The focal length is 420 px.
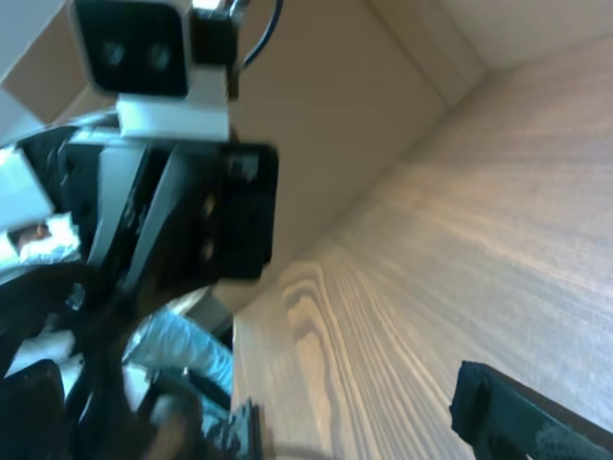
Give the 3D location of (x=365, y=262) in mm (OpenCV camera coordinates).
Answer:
(93, 52, 679)

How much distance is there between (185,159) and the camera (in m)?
0.162

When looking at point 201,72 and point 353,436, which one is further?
point 353,436

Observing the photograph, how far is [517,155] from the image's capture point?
1.927ft

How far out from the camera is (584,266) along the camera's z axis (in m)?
0.371

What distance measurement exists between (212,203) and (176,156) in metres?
0.027

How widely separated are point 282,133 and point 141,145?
2.431 ft

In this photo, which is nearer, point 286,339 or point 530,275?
point 530,275

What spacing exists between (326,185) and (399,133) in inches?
7.60

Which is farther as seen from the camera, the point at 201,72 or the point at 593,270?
the point at 593,270

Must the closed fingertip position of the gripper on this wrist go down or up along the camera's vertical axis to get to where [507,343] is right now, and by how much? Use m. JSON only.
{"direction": "down", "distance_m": 0.061}

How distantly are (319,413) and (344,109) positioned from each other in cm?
63.1

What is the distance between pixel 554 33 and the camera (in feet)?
2.368

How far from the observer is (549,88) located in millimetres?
665

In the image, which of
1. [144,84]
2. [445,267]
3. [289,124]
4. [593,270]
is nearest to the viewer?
[144,84]

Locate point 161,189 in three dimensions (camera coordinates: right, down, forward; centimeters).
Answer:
(-5.4, -1.5, 14.8)

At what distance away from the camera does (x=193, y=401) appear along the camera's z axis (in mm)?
427

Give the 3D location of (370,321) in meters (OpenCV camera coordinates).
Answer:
(0.081, 0.117, 0.540)

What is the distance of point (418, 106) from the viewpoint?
3.004 ft

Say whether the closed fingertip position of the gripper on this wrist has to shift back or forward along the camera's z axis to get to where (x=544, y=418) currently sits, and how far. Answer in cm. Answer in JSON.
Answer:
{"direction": "back", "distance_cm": 2.2}

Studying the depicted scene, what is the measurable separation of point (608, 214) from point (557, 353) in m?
0.151

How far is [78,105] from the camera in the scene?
85.7 centimetres

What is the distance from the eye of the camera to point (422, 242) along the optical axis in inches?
23.60

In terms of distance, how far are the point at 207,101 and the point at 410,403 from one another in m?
0.333

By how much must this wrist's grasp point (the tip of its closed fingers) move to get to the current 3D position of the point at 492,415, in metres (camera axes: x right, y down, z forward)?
(0.047, 0.003, -0.008)

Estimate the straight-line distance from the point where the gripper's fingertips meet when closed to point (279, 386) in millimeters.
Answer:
523

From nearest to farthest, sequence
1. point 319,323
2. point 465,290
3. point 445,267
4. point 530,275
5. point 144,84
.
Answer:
point 144,84, point 530,275, point 465,290, point 445,267, point 319,323
